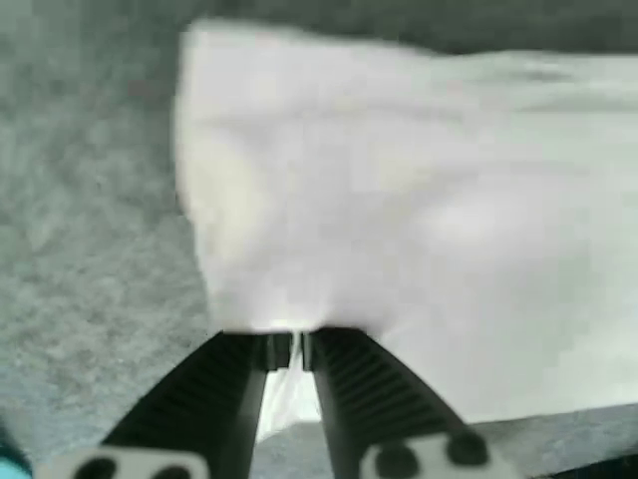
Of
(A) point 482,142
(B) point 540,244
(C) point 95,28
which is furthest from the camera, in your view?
(B) point 540,244

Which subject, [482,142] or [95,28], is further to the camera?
[482,142]

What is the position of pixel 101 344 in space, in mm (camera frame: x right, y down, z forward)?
(-65, 31, 135)

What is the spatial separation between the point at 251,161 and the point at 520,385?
0.481 feet

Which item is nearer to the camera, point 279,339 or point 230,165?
point 230,165

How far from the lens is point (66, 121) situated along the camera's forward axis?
0.288 feet

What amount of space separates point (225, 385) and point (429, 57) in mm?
78

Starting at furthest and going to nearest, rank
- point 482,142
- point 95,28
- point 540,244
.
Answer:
point 540,244, point 482,142, point 95,28

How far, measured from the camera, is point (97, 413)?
0.524ft

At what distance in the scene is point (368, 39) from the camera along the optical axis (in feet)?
0.28

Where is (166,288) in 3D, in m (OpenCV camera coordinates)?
(-0.041, 0.013, 0.123)

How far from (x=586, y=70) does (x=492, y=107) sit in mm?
19

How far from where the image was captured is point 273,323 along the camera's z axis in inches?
4.70

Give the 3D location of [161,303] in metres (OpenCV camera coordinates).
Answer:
(-0.044, 0.018, 0.127)

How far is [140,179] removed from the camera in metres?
0.10

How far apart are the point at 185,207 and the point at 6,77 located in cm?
4.1

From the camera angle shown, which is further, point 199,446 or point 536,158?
point 536,158

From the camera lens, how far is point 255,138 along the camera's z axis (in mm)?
93

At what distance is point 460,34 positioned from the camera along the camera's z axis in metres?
0.09

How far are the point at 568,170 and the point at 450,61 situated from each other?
0.150ft

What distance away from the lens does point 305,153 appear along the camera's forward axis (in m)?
0.10

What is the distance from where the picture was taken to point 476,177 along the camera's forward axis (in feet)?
0.35

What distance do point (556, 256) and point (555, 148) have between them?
0.04 m
